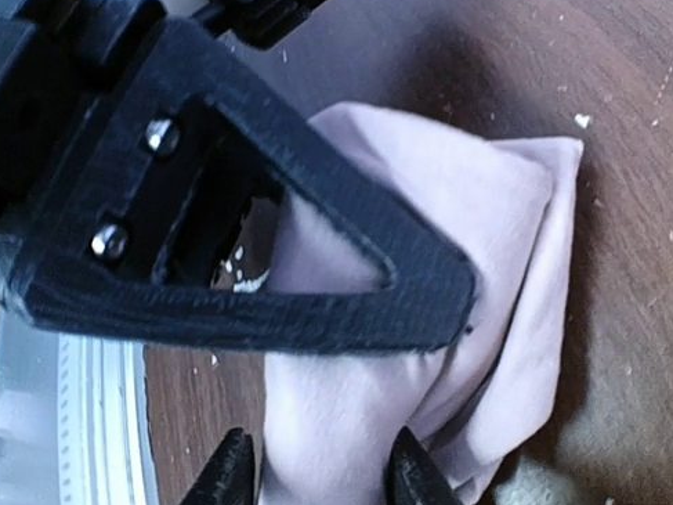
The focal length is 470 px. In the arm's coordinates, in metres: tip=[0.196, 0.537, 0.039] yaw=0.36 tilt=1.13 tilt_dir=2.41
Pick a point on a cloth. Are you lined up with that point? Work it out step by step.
Cloth: pixel (473, 400)
Where the gripper would land if lowered straight down: (316, 450)
Error right in the image ≈ 0.031 m
Error up in the image ≈ 0.008 m
Image right, in the arm's axes = (cos(yaw), sin(yaw)) = (cos(0.36), sin(0.36)) = (0.936, 0.352)
Image up, in the arm's axes = (-sin(yaw), cos(yaw)) = (-0.352, 0.936)
Move = error right × image right + error up × image up = 0.031 × (0.936, 0.352) + 0.008 × (-0.352, 0.936) = (0.026, 0.018) m
Goal = tip + move = (0.196, 0.537) + (0.026, 0.018) = (0.222, 0.555) m
Length of the move = √(0.026² + 0.018²) = 0.032 m
Lined up (within 0.02 m)? 0.032 ≥ 0.02, so no
